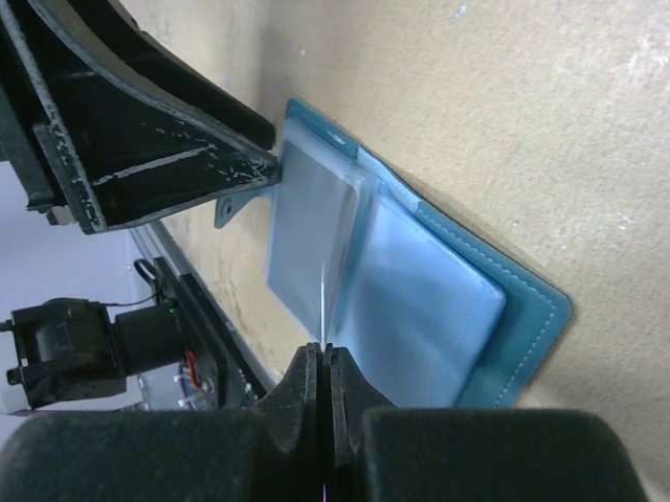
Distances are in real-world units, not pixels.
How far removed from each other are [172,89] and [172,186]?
51 mm

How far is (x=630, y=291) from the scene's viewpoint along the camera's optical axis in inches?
4.32

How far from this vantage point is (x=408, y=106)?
6.30 inches

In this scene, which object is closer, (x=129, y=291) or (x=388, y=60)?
(x=388, y=60)

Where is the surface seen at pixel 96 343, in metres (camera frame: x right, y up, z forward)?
(-0.210, -0.082, 0.395)

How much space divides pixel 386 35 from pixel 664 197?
0.105 metres

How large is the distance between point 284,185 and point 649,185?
15.0 cm

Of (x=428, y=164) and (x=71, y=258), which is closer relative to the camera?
(x=428, y=164)

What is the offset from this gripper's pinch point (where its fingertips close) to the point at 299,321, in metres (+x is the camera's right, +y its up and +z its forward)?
(-0.014, 0.002, 0.086)

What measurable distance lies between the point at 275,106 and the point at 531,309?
0.554ft

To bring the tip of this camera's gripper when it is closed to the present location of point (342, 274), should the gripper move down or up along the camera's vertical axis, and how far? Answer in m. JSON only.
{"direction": "up", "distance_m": 0.028}

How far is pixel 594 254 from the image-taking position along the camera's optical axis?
11.6 centimetres

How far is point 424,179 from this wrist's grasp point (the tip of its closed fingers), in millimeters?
73

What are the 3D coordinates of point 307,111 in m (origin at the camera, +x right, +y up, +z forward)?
(-0.013, 0.064, 0.210)

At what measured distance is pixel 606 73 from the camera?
10.6cm

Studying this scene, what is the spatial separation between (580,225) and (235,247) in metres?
0.251

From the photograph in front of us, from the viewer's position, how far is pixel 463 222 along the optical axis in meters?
0.149

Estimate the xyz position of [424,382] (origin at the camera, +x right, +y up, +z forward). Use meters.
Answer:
(0.032, -0.047, 0.162)

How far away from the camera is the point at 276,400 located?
92 mm

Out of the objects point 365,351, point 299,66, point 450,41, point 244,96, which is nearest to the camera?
point 450,41

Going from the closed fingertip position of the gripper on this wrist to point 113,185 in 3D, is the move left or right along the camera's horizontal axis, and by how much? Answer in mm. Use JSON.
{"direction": "left", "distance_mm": 89}

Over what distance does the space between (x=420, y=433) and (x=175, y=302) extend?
0.454 m

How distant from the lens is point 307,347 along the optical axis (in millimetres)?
134

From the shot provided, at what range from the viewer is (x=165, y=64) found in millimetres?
211

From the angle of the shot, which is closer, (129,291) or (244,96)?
(244,96)

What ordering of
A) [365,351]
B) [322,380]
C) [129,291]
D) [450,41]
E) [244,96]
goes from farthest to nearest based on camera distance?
[129,291]
[244,96]
[365,351]
[450,41]
[322,380]

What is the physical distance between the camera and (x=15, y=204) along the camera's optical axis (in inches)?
23.35
